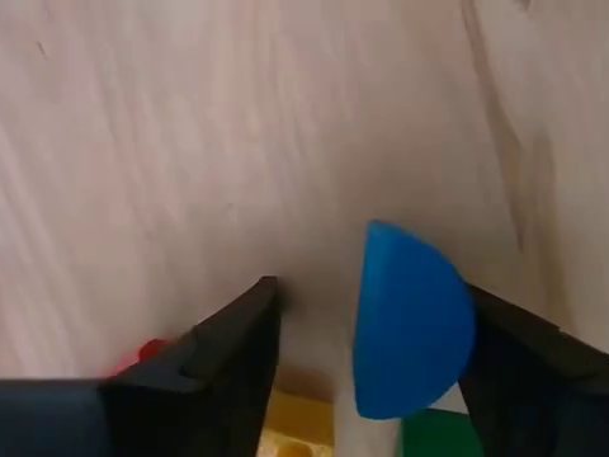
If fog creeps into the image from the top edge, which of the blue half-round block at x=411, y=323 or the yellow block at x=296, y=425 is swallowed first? the blue half-round block
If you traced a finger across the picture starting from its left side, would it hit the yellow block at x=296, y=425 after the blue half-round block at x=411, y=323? no
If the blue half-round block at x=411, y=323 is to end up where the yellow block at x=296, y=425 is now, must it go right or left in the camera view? left
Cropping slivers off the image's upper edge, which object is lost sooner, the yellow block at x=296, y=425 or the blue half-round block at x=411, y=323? the blue half-round block
